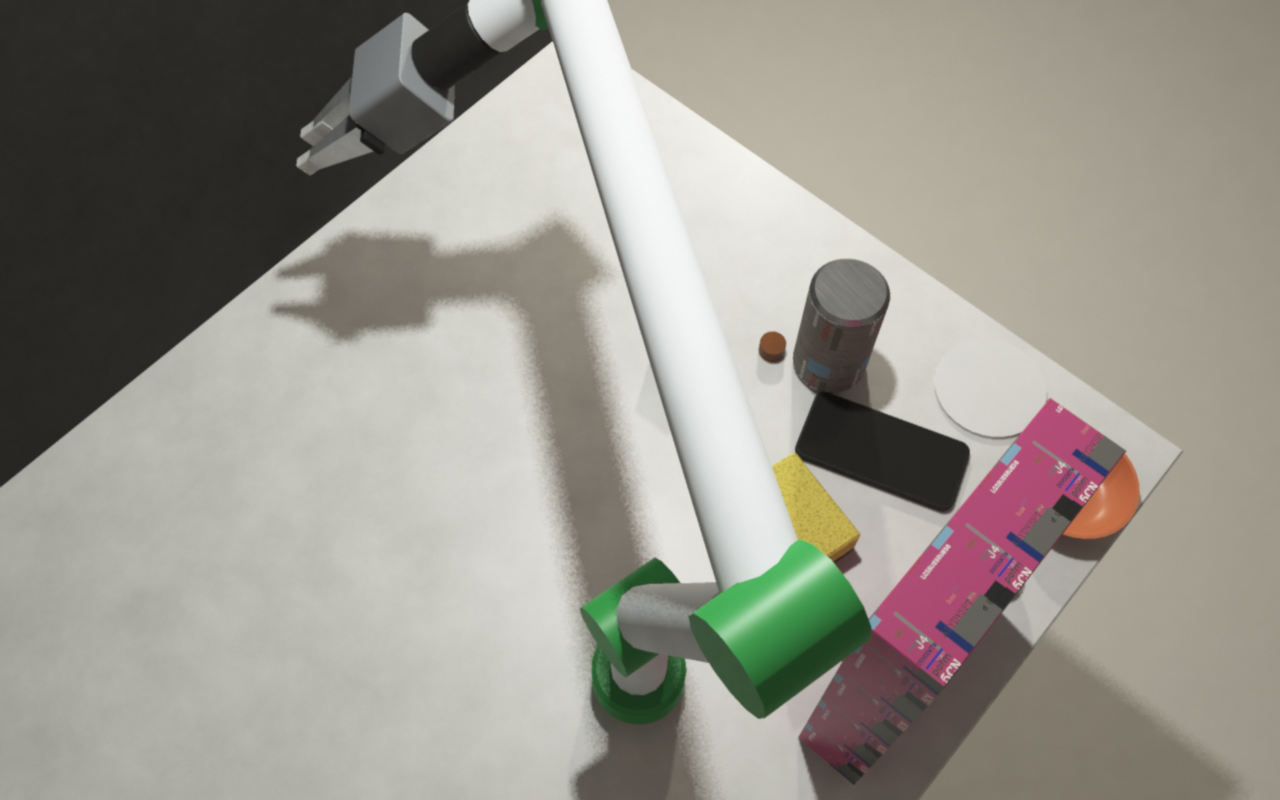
Input: Of the two, the can at (x=840, y=324) and the box at (x=959, y=588), which one is farther back?
Output: The can.
Input: Of the two, the phone at (x=883, y=451) and the surface at (x=492, y=72), which one is farther back?
Output: The surface at (x=492, y=72).
Input: Of the two, the cap at (x=772, y=346) and the surface at (x=406, y=56), which one is farther back?
Output: The cap at (x=772, y=346).
Input: depth of the surface at (x=365, y=530)
No need to be exact.
Output: Approximately 40 inches.
Input: depth of the surface at (x=869, y=435)
No need to be exact.
Output: Approximately 41 inches.
Input: Tell me: the surface at (x=1009, y=345) or the surface at (x=1015, y=317), which is nearer the camera?
Output: The surface at (x=1009, y=345).
Input: Please report the distance between the lens and the surface at (x=901, y=298). No need to be exact.
Output: Approximately 44 inches.
